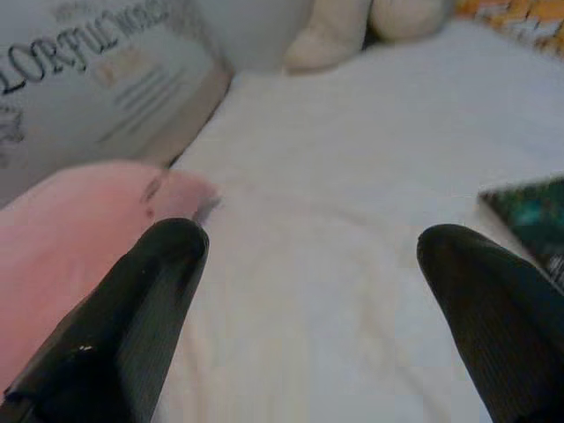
[INFO] pixel of the pink pillow: column 63, row 238
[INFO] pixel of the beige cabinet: Not found.
[INFO] depth to pixel column 136, row 147: 71 centimetres.
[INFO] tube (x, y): Tube not visible.
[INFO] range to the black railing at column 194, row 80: Can't see any black railing.
